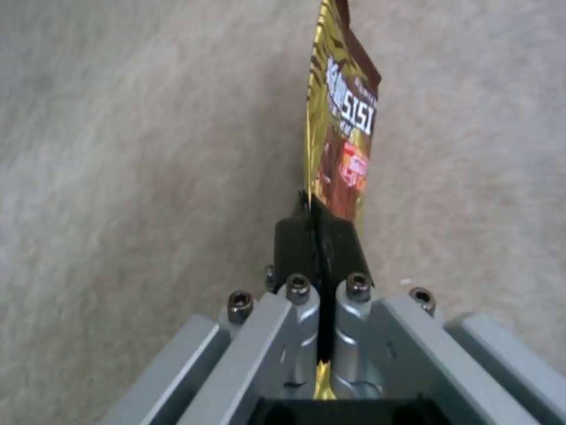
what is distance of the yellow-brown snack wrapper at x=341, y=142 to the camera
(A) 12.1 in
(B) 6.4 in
B
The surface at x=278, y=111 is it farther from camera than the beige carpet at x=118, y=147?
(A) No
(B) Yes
B
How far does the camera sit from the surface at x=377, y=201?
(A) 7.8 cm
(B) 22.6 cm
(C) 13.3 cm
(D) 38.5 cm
B
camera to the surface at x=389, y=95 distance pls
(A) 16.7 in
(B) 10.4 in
B
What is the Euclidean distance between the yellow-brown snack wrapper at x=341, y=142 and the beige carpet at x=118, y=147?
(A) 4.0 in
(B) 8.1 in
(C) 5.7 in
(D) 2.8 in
C
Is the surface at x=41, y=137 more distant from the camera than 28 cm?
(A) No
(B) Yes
A
